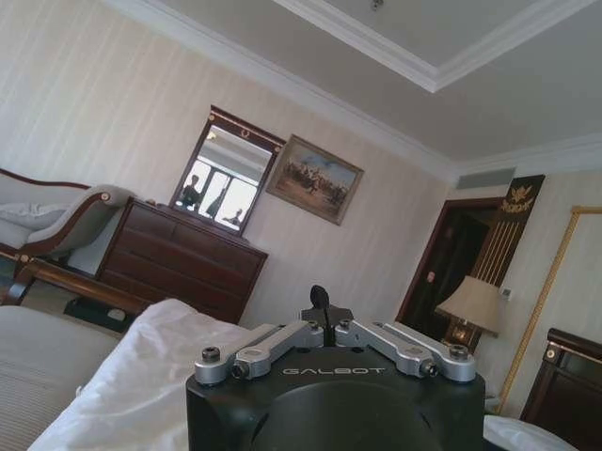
In camera coordinates, point (84, 57) has a depth of 3.04 m.
In camera coordinates, point (456, 200) has a depth of 3.67 m.
In camera coordinates, point (139, 225) has a depth of 2.80 m.
In camera coordinates, point (189, 309) has a depth of 1.46 m.
In camera coordinates, point (138, 371) has a depth of 0.85 m.
In camera coordinates, point (248, 36) has a depth of 3.07 m.
